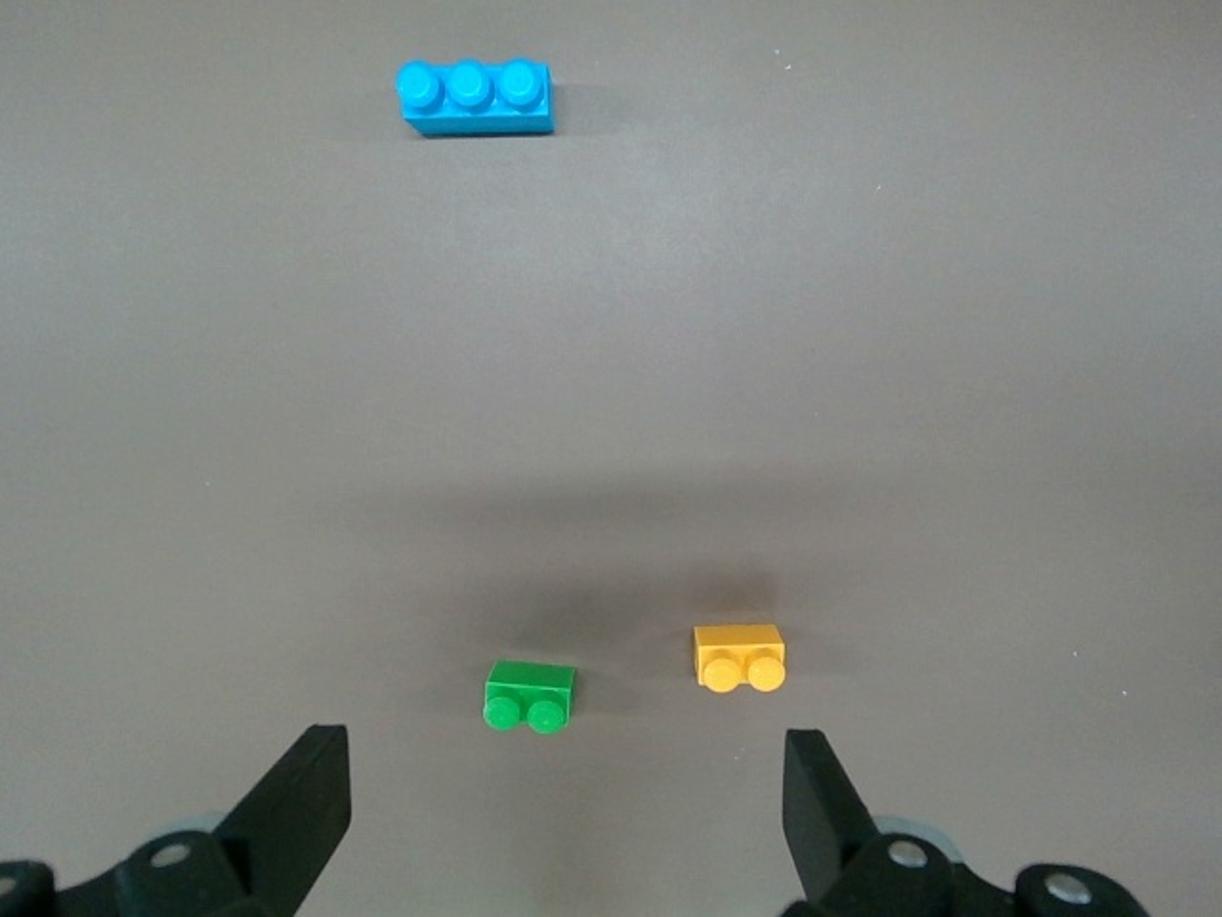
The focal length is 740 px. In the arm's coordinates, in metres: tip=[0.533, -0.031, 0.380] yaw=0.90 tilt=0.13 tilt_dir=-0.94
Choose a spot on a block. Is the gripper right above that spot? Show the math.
Block: pixel (468, 96)
Going straight down, the gripper lands at: (620, 441)
Offset right in the picture ≈ -0.088 m
Offset up in the picture ≈ 0.226 m
Picture right, in the arm's axes = (cos(yaw), sin(yaw)) = (cos(0.90), sin(0.90)) = (0.622, 0.783)
Picture up, in the arm's axes = (-sin(yaw), cos(yaw)) = (-0.783, 0.622)
Move = offset right * picture right + offset up * picture up = -0.088 * (0.622, 0.783) + 0.226 * (-0.783, 0.622) = (-0.232, 0.072) m
Goal = tip + move = (0.533, -0.031) + (-0.232, 0.072) = (0.301, 0.041) m
Distance to move = sqrt((-0.232)^2 + 0.072^2) = 0.243 m
Lined up (within 0.02 m)? 0.243 >= 0.02, so no
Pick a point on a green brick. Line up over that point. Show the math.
Green brick: pixel (524, 692)
Going straight down, the gripper lands at: (620, 441)
Offset right in the picture ≈ -0.073 m
Offset up in the picture ≈ -0.175 m
Picture right, in the arm's axes = (cos(yaw), sin(yaw)) = (cos(0.90), sin(0.90)) = (0.622, 0.783)
Picture up, in the arm's axes = (-sin(yaw), cos(yaw)) = (-0.783, 0.622)
Move = offset right * picture right + offset up * picture up = -0.073 * (0.622, 0.783) + (-0.175) * (-0.783, 0.622) = (0.092, -0.166) m
Goal = tip + move = (0.533, -0.031) + (0.092, -0.166) = (0.625, -0.197) m
Distance to move = sqrt(0.092^2 + (-0.166)^2) = 0.190 m
Already lined up (within 0.02 m)? 0.190 >= 0.02, so no
